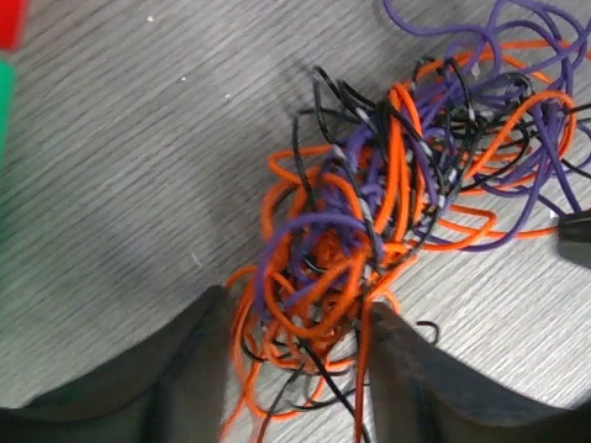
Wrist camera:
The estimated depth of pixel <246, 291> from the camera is 15.1cm.
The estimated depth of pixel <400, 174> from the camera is 12.9cm.
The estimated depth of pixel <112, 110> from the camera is 13.5cm.
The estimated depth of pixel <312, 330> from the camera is 13.2cm.
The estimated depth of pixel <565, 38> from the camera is 17.3cm.
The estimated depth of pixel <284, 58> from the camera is 14.5cm.
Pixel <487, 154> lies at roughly 14.2cm from the camera.
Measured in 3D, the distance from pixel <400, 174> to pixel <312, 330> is 4.4cm.
